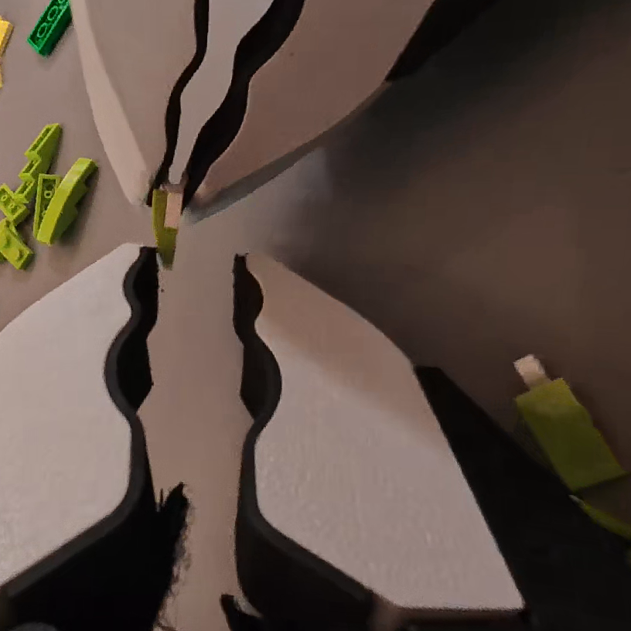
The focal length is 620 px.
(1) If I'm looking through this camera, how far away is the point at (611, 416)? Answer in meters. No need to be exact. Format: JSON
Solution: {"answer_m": 0.11}
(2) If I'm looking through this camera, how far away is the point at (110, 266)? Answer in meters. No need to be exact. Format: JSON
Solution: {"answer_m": 0.11}
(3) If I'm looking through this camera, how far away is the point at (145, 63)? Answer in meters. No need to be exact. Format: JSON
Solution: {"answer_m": 0.11}
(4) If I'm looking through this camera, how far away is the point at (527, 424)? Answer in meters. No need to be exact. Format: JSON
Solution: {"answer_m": 0.11}
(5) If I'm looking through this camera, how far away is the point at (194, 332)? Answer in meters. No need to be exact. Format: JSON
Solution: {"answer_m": 0.16}
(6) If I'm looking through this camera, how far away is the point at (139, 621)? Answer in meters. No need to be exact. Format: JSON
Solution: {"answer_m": 0.15}
